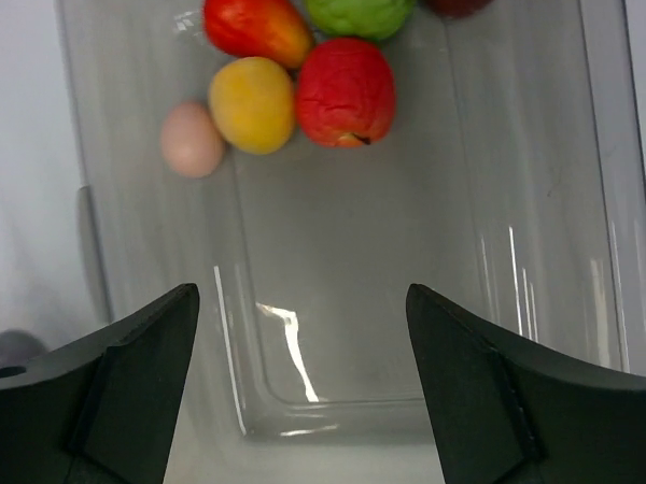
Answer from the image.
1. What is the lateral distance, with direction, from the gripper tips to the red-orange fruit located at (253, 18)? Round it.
left 3 cm
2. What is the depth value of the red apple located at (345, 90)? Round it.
25 cm
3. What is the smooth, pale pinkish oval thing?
It looks like an egg.
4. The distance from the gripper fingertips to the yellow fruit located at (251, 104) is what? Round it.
17 cm
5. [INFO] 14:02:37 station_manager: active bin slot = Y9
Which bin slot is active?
Slot Y9
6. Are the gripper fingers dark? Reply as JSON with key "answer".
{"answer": "yes"}
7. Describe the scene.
A shallow greyish bin holds several colourful fruit-like items and a pinkish egg-shaped object, grouped near the top of the view. The rest of the bin looks empty, with light glinting off its shiny surface. Two dark gripper fingers reach in from the bottom.
